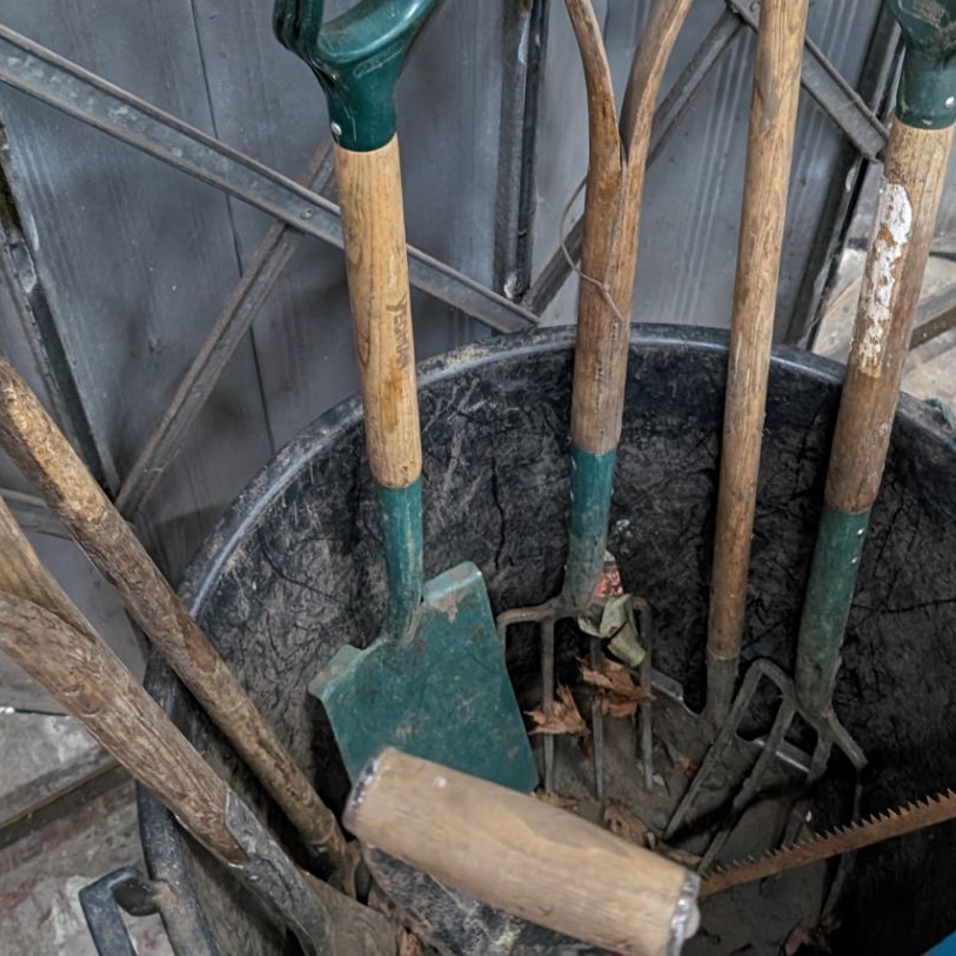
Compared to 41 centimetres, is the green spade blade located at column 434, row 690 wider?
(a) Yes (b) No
(b)
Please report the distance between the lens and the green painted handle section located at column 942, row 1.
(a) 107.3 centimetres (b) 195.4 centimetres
(a)
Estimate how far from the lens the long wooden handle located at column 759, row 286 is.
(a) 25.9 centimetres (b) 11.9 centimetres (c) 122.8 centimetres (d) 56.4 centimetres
(c)
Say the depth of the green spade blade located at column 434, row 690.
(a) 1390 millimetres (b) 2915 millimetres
(a)
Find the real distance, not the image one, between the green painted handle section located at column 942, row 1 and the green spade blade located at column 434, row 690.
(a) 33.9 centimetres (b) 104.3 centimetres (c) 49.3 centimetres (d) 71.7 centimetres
(d)
